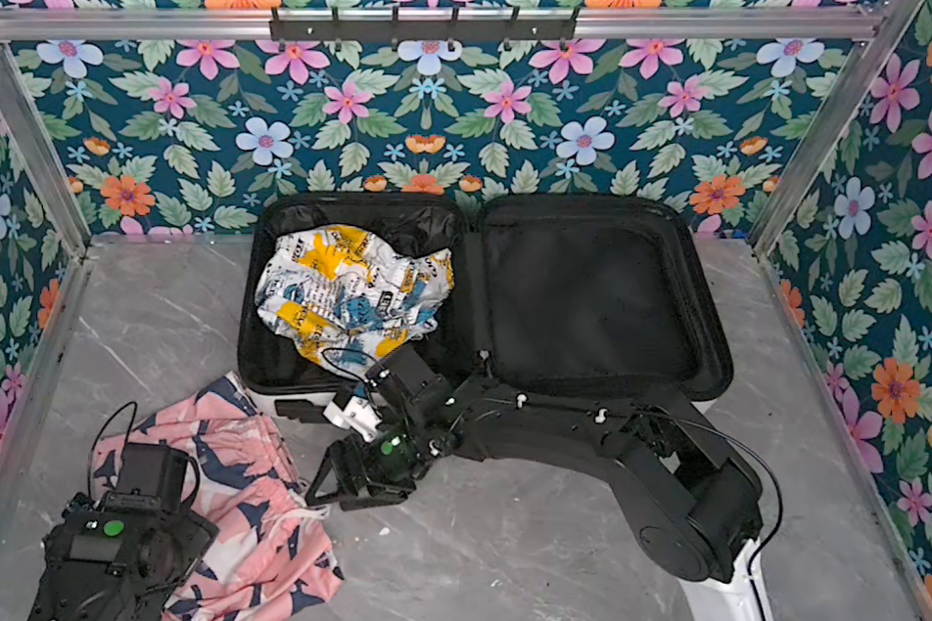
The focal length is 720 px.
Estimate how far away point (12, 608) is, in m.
0.85
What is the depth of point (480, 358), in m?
0.95
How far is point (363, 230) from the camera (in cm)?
112.3
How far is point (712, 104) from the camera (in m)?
1.05
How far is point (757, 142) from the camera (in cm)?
111.8
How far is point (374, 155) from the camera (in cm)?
114.0
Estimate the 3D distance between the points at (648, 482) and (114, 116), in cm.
90.7
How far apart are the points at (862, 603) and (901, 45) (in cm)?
71.0
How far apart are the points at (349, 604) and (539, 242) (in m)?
0.59
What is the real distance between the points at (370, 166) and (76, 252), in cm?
53.8
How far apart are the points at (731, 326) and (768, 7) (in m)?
0.46
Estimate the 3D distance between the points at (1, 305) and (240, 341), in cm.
38.0
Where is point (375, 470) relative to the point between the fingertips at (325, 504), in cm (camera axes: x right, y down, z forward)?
6.3, -5.6, -6.2
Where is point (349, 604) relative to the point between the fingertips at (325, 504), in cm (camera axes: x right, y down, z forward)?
3.2, 11.0, -3.6
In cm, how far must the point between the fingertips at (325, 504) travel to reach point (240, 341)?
24.3
